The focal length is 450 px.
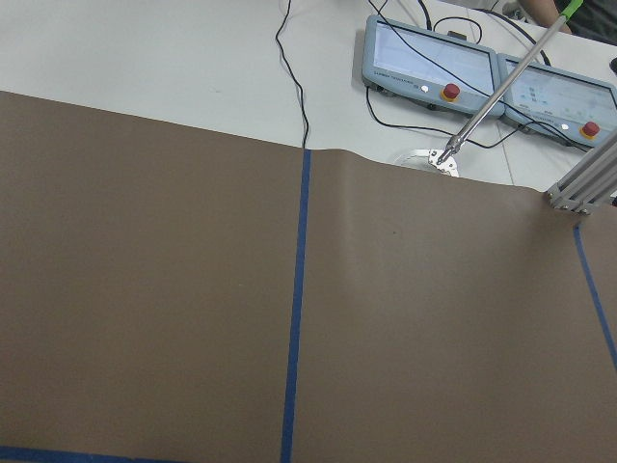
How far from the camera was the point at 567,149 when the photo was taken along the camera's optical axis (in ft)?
2.029

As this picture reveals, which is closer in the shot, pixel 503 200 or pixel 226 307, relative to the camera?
pixel 226 307

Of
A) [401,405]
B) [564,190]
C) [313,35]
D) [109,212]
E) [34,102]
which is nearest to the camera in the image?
[401,405]

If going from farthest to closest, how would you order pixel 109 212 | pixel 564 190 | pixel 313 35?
pixel 313 35 > pixel 564 190 > pixel 109 212

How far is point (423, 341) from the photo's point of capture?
1.417 feet

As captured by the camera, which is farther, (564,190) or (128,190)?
(564,190)

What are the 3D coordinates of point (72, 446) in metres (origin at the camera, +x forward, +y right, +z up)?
(0.340, -0.180, -0.162)

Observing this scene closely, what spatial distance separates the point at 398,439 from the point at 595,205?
35.9cm

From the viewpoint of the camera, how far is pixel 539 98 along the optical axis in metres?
0.789

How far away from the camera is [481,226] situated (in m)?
0.504

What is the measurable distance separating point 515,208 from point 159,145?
1.340 ft

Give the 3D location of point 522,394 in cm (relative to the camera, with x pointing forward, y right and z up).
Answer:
(42.6, 20.3, -15.3)

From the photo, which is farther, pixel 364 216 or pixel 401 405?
pixel 364 216

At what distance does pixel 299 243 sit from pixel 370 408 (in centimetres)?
16.8

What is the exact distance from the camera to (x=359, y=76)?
26.27 inches

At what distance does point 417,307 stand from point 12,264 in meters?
0.377

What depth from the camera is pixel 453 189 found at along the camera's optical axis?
0.524 m

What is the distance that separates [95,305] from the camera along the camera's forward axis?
0.393 m

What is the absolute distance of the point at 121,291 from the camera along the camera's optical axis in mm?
402

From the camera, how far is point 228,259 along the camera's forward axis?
43.1cm

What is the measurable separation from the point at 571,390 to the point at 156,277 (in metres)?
0.413

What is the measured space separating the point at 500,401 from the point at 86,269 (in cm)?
40.1

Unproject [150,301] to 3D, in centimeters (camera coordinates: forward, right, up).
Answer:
(40.3, -14.2, -6.1)
